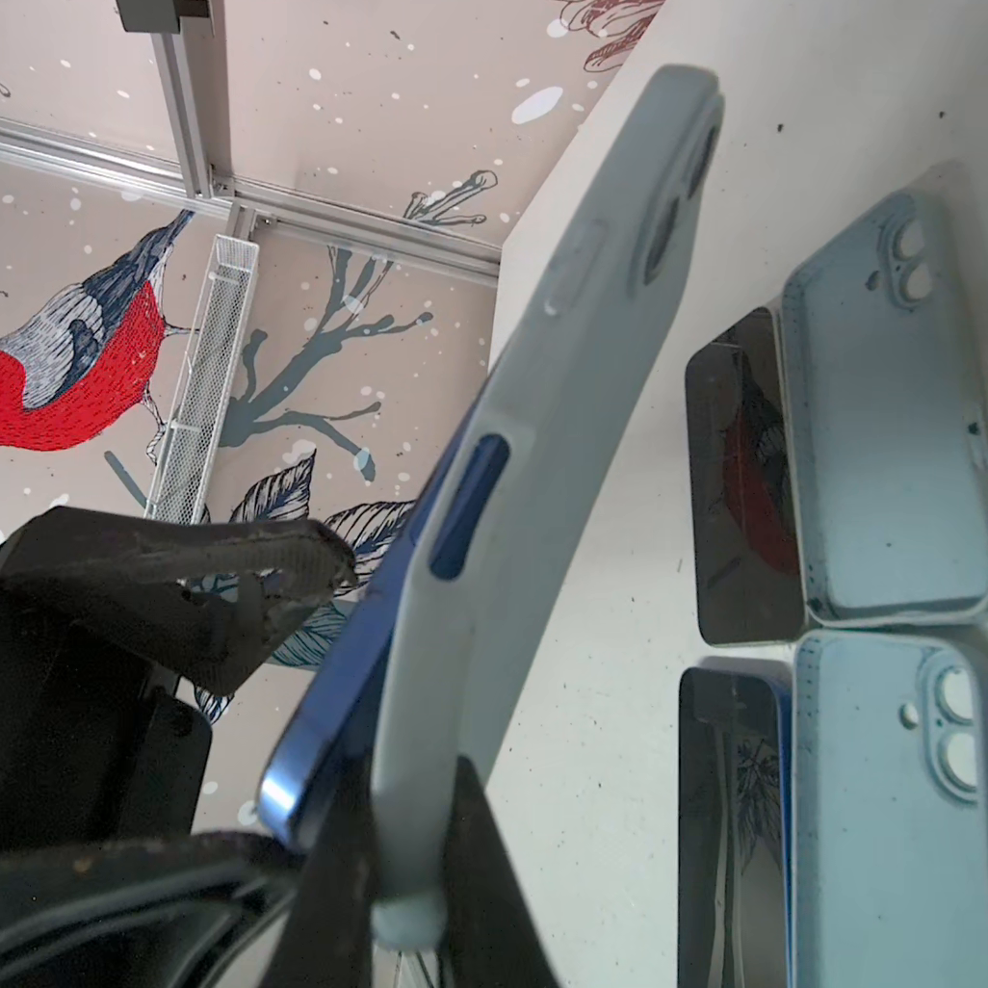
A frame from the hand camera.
Question: For a 0.2 meters opening, is the pale blue-grey phone case at (901, 506) narrow enough? True or false?
Answer: True

Question: Could you tell me how long the pale blue-grey phone case at (901, 506) is in the real world? Answer in m.
Answer: Roughly 0.155 meters

